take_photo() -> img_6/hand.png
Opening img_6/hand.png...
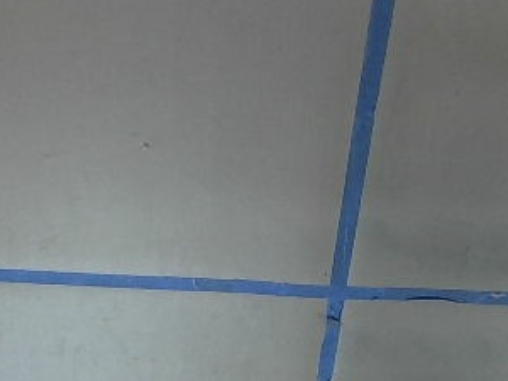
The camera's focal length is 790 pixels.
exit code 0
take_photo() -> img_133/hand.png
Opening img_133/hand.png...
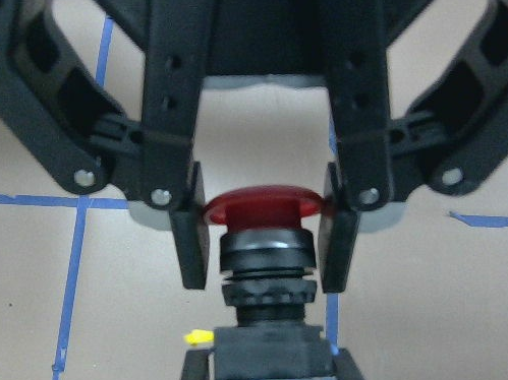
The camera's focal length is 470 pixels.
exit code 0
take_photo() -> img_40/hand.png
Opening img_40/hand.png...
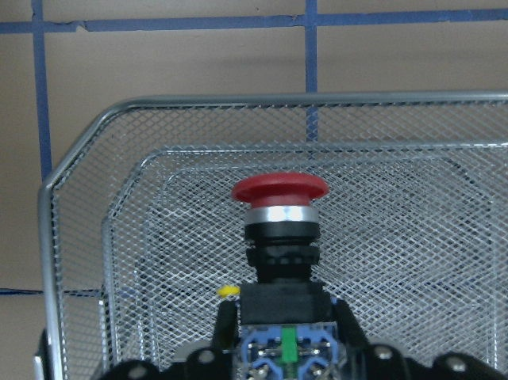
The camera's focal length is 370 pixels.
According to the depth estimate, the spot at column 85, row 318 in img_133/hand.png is 42.2 centimeters from the camera.
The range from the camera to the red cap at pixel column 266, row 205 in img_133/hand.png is 14.7 centimeters.
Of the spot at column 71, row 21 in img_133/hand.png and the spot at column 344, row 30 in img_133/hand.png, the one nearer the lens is the spot at column 344, row 30 in img_133/hand.png.
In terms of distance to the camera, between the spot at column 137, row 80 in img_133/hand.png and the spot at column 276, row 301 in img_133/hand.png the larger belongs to the spot at column 137, row 80 in img_133/hand.png.
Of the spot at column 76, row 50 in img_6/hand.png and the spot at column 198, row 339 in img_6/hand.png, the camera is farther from the spot at column 198, row 339 in img_6/hand.png.
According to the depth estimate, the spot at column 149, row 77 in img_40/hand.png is 32.3 centimeters from the camera.
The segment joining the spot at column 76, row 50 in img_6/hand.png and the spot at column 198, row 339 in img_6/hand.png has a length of 19.6 centimeters.
